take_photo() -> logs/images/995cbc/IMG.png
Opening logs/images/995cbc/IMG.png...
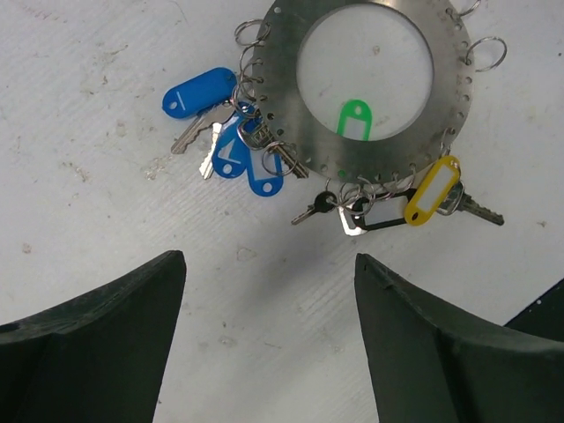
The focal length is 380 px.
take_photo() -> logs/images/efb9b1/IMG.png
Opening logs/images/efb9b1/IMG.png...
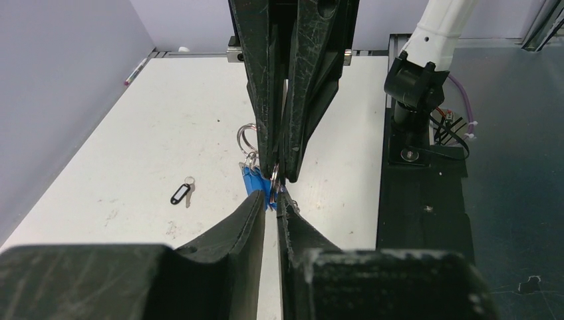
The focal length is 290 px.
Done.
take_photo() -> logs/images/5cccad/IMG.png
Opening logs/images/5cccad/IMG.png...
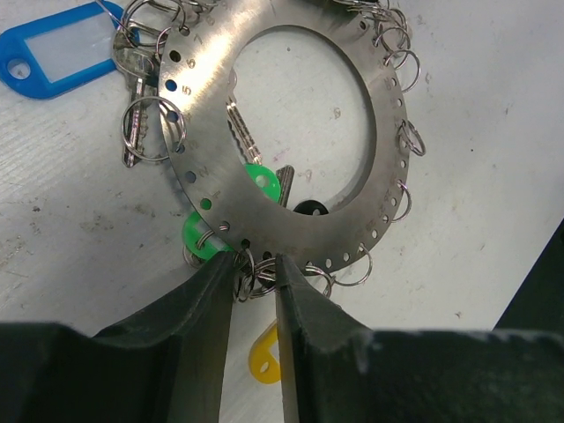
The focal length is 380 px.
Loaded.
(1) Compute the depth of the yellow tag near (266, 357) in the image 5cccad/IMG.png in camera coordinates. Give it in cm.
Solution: Maybe 17.0 centimeters.
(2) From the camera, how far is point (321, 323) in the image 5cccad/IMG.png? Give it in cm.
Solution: The camera is 7.9 centimeters from point (321, 323) in the image 5cccad/IMG.png.
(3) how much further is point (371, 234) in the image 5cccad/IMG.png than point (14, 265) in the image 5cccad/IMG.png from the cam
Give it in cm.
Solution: 7.4 centimeters.
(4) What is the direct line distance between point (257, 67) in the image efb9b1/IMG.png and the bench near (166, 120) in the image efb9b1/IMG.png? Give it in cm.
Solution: Just about 63.5 centimeters.
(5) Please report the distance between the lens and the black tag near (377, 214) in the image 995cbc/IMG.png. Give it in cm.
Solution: Estimated at 24.5 centimeters.
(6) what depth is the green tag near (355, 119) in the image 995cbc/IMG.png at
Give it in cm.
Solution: Its depth is about 24.2 centimeters.
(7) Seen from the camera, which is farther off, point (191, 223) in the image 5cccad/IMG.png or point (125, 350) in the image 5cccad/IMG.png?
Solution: It's point (191, 223) in the image 5cccad/IMG.png.
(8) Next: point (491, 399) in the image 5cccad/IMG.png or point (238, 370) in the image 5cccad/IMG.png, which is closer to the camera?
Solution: Point (491, 399) in the image 5cccad/IMG.png is closer.
